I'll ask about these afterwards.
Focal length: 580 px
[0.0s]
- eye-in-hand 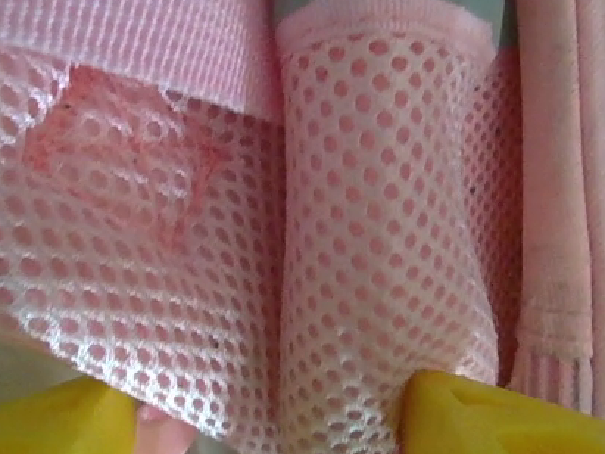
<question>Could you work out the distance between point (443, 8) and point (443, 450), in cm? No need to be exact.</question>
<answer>6</answer>
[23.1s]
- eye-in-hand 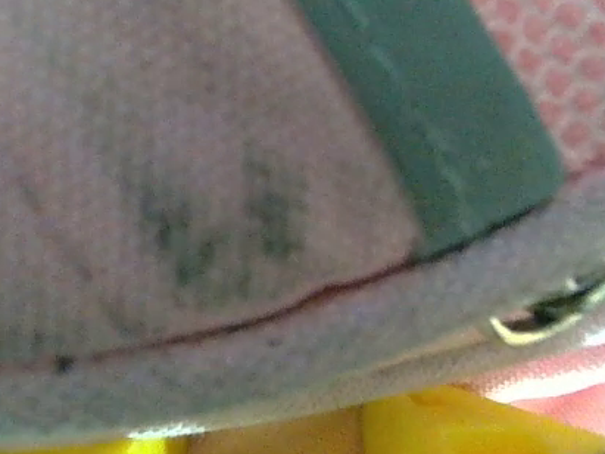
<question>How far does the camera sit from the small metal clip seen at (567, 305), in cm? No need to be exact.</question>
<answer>6</answer>
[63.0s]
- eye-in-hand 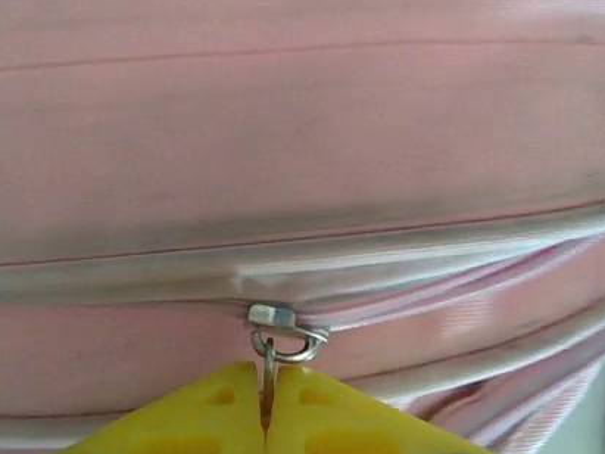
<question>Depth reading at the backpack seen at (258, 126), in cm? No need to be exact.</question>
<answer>10</answer>
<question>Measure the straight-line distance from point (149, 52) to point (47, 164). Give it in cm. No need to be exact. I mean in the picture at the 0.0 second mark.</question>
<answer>2</answer>
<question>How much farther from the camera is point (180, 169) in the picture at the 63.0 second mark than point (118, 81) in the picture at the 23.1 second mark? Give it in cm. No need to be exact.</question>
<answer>4</answer>
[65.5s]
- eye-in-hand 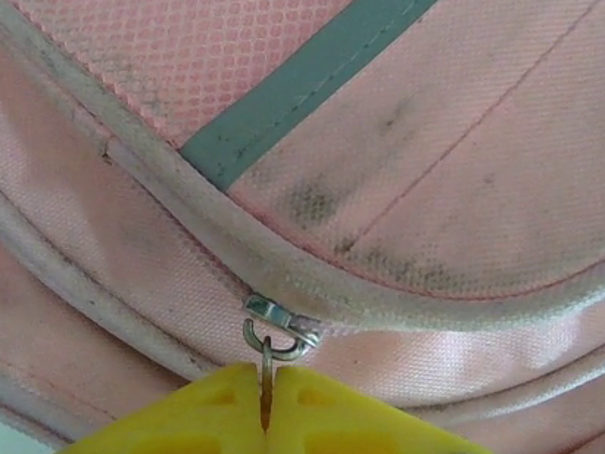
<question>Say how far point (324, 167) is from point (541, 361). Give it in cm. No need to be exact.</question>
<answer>7</answer>
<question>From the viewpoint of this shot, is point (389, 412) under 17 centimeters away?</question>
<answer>Yep</answer>
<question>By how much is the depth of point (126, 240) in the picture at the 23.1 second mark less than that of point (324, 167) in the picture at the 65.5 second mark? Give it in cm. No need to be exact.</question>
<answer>3</answer>
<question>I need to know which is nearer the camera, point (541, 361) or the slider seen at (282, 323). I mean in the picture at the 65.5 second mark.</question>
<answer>slider seen at (282, 323)</answer>
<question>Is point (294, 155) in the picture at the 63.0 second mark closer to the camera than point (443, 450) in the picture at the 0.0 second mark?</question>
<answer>Nope</answer>
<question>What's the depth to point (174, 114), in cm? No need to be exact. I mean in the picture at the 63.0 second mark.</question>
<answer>10</answer>
